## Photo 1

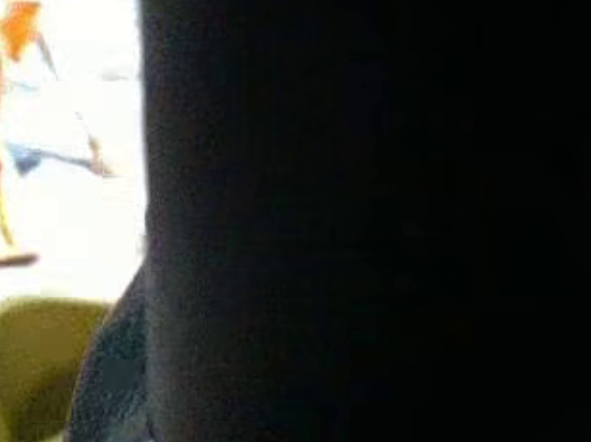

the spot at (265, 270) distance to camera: 53 mm
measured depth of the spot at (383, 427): 57 mm
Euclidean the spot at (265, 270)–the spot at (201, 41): 16 mm
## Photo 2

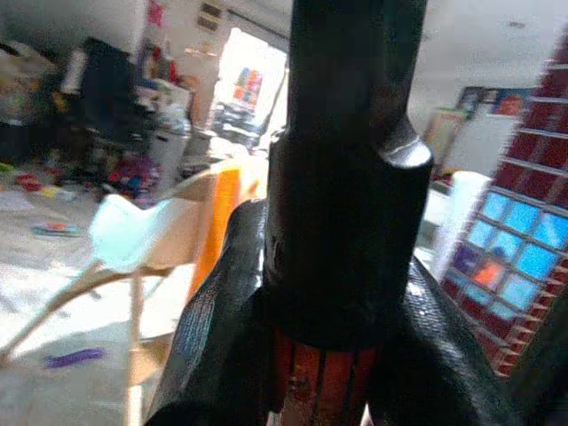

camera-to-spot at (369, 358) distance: 60 mm
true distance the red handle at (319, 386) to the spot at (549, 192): 643 mm
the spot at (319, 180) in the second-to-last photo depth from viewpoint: 51 mm
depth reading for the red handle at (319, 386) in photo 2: 63 mm
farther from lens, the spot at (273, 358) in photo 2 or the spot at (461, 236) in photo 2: The spot at (461, 236) in photo 2
